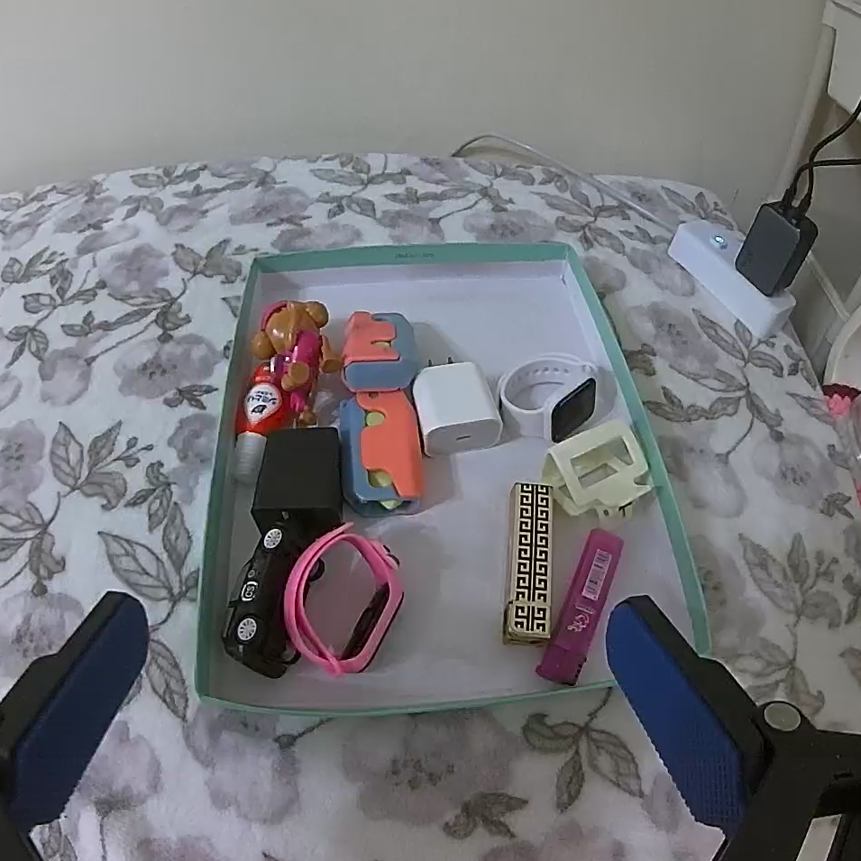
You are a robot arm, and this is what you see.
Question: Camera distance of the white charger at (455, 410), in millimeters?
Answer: Estimated at 288 millimeters.

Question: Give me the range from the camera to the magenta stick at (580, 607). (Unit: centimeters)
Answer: The magenta stick at (580, 607) sits about 23.9 centimeters away.

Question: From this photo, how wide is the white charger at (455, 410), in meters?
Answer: 0.042 meters

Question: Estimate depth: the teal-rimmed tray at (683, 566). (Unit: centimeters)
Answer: The depth is 23.4 centimeters.

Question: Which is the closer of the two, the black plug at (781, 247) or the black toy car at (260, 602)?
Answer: The black toy car is closer to the camera.

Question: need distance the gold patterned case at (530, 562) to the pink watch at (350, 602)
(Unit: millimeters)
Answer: Just about 88 millimeters.

